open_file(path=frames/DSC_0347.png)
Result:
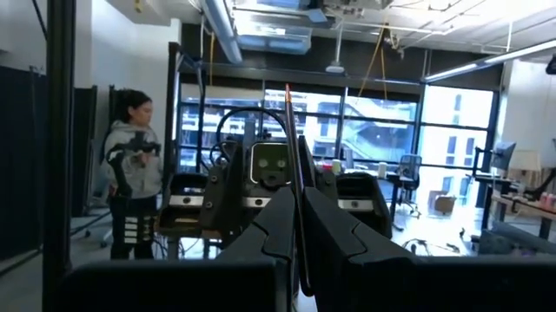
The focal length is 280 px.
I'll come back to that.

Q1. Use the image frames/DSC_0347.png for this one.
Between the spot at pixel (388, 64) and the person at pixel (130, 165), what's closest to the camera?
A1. The person at pixel (130, 165).

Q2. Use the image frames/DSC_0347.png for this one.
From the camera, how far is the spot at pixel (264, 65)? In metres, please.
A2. Roughly 4.81 meters.

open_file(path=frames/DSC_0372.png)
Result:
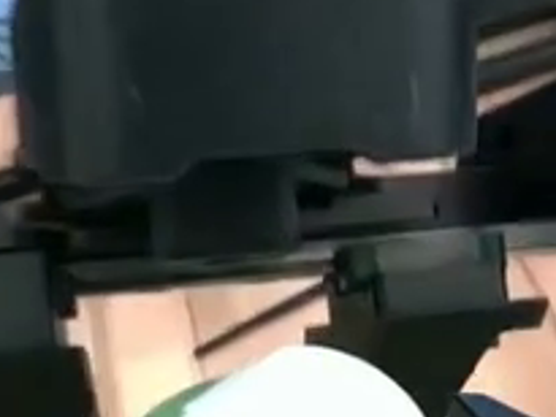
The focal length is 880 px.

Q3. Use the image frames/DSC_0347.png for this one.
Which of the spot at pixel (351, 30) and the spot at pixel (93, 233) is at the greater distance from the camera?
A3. The spot at pixel (351, 30).

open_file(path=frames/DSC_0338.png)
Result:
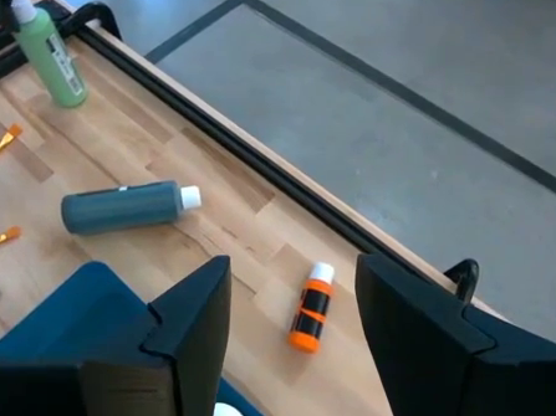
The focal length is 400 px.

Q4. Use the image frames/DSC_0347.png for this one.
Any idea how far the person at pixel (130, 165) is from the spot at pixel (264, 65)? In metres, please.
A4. Roughly 3.50 meters.

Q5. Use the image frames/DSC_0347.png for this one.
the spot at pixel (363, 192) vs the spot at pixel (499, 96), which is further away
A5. The spot at pixel (499, 96).

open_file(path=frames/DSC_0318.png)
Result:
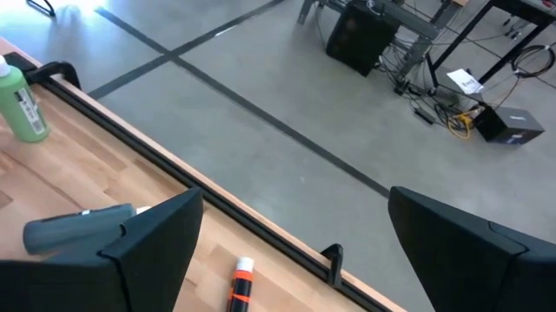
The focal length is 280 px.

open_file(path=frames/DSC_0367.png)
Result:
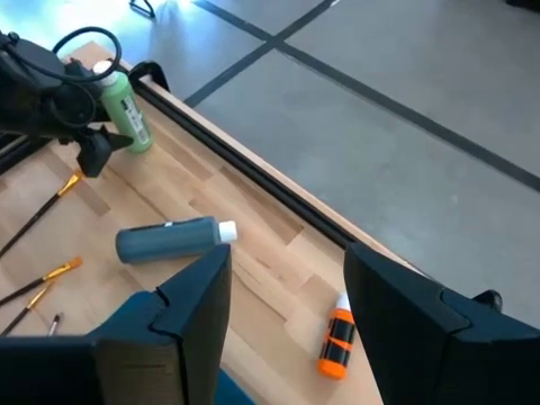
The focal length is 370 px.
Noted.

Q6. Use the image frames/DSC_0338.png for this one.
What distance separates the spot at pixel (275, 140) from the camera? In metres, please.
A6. Roughly 1.64 meters.

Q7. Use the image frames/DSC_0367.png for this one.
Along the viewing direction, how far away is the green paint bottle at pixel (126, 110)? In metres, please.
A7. Roughly 0.56 meters.

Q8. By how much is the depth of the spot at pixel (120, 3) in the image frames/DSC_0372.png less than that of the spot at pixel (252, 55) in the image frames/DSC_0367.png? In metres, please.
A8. 1.97 meters.

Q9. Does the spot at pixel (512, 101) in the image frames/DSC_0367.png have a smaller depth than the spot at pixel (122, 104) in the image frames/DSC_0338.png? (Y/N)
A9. N.

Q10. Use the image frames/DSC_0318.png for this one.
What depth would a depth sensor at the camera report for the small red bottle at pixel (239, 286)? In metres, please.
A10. Roughly 0.44 meters.

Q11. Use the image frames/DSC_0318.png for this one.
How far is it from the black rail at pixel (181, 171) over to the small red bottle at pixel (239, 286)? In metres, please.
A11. Roughly 0.25 meters.

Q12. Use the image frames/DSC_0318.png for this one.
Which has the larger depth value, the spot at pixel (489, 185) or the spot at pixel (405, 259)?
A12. The spot at pixel (489, 185).

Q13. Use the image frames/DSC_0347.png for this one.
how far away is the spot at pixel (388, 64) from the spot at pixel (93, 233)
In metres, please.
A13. Roughly 5.02 meters.

